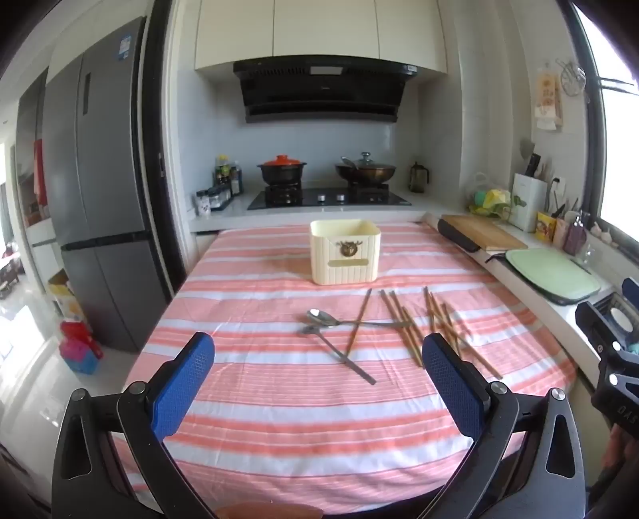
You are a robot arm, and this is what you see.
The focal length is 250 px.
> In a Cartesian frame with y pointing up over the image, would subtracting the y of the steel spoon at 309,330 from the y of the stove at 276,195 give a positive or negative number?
positive
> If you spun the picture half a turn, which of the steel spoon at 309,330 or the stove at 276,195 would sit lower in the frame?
the stove
